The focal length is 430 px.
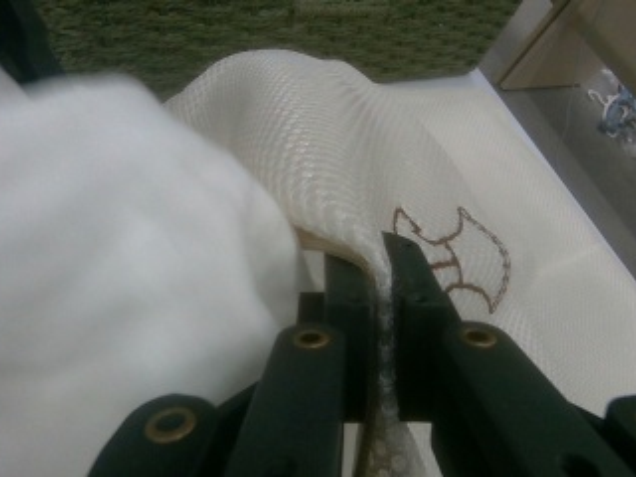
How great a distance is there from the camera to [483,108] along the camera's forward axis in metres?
0.41

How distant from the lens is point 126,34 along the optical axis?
0.24 metres

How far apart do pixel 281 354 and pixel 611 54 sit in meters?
1.55

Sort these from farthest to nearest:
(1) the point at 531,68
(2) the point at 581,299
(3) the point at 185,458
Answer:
1. (1) the point at 531,68
2. (2) the point at 581,299
3. (3) the point at 185,458

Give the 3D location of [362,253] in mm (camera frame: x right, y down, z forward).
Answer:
(10, 3, 92)

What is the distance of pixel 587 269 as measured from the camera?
348 mm

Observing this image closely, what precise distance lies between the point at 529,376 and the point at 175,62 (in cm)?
27.8

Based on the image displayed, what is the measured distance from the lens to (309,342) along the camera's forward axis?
7.1 cm

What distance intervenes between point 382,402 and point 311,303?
2.4 cm

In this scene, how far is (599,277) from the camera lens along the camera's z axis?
1.138ft

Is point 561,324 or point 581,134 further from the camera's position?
point 581,134

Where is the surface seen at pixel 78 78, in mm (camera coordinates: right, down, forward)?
(-140, -94, 254)

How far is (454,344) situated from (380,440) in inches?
1.05

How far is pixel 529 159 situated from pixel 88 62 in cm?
35.6

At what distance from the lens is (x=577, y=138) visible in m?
1.46

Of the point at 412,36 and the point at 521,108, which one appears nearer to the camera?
the point at 412,36

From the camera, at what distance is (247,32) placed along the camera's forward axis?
0.919 feet

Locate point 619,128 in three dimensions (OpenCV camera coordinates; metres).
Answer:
(1.089, -0.399, 1.525)

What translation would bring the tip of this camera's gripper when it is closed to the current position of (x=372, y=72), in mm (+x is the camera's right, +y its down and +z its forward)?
(35, -147, 252)

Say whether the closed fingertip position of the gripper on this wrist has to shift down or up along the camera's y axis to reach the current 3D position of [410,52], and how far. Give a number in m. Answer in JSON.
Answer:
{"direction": "up", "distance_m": 0.164}

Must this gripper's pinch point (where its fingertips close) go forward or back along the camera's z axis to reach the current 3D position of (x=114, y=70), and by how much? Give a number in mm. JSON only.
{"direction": "forward", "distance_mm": 148}

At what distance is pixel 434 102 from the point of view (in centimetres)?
38.8

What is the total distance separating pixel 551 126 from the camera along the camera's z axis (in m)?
1.44

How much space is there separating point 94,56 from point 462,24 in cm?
28.5

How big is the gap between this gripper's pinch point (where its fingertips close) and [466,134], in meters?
0.31

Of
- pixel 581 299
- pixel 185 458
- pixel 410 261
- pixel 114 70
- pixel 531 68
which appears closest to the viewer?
pixel 185 458
